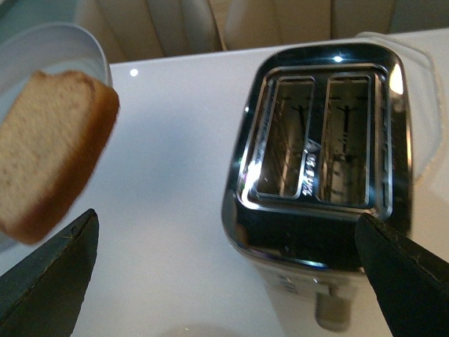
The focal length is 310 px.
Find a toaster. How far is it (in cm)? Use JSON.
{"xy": [322, 156], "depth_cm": 28.0}
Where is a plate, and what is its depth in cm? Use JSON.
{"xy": [53, 48], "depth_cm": 28.9}
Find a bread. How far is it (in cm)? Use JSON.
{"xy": [36, 166], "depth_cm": 17.7}
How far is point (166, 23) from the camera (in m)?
0.91
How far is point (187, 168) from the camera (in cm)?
56.6
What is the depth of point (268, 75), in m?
0.36
